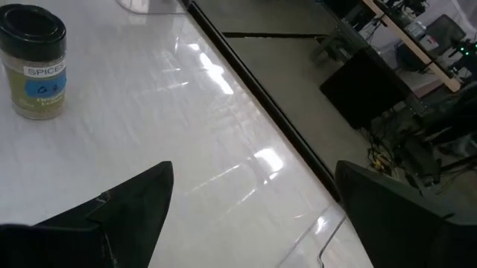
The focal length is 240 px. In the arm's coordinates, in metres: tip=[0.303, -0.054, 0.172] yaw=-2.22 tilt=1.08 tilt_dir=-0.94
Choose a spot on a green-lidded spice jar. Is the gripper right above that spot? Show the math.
Green-lidded spice jar: at (32, 28)
Where the gripper would land: (159, 252)
Offset right in the picture ≈ -0.151 m
Offset up in the picture ≈ 0.128 m
Picture right, in the arm's axes = (cos(yaw), sin(yaw)) = (cos(-2.22), sin(-2.22)) = (-0.605, -0.797)
Picture up, in the arm's axes = (-sin(yaw), cos(yaw)) = (0.797, -0.605)
Move = offset right · picture right + offset up · picture up = -0.151 · (-0.605, -0.797) + 0.128 · (0.797, -0.605) = (0.193, 0.043) m
Goal = tip + move = (0.303, -0.054) + (0.193, 0.043) = (0.496, -0.011) m
Length of the move = √(0.193² + 0.043²) = 0.198 m
Lined up (within 0.02 m)? 0.198 ≥ 0.02, so no
